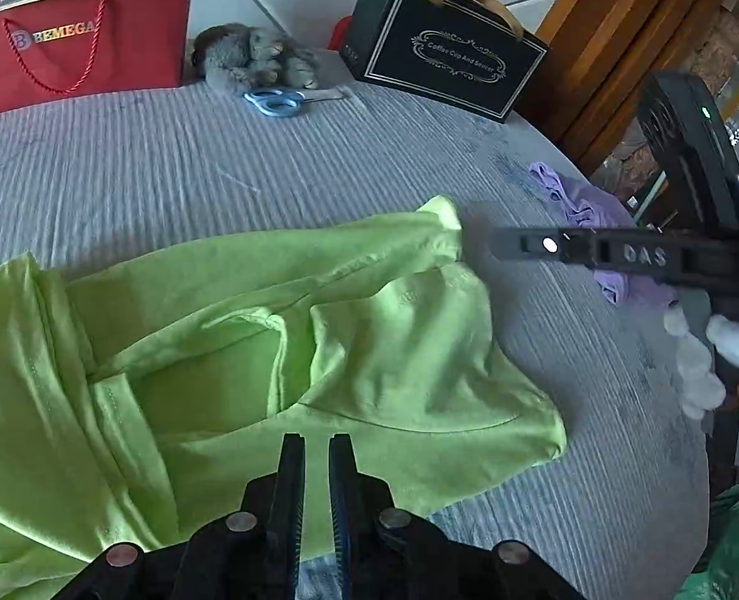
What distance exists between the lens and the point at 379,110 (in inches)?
18.00

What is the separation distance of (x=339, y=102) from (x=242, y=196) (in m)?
0.228

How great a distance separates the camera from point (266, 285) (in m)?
0.245

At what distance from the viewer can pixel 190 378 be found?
196mm

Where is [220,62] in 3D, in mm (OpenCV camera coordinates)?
(-153, -276, 354)

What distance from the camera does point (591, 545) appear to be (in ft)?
0.783

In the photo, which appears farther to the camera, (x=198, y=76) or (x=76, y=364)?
(x=198, y=76)

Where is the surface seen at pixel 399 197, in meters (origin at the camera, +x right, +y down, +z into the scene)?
(0.030, -0.098, 0.361)

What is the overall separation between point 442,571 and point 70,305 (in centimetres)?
22.2

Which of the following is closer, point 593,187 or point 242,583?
point 242,583

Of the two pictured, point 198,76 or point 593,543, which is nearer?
point 593,543

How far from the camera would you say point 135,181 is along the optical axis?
0.861 feet

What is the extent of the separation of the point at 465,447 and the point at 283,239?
182mm

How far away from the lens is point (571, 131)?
0.957 metres

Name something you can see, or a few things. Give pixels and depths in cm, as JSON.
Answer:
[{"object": "green shirt", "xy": [204, 373], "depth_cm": 20.1}, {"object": "round table", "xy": [129, 172], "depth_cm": 26.5}, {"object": "purple cloth", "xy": [578, 204], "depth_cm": 48.1}]

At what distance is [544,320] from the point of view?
34.9cm

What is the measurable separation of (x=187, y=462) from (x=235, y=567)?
127 mm

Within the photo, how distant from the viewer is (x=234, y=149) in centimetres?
32.0
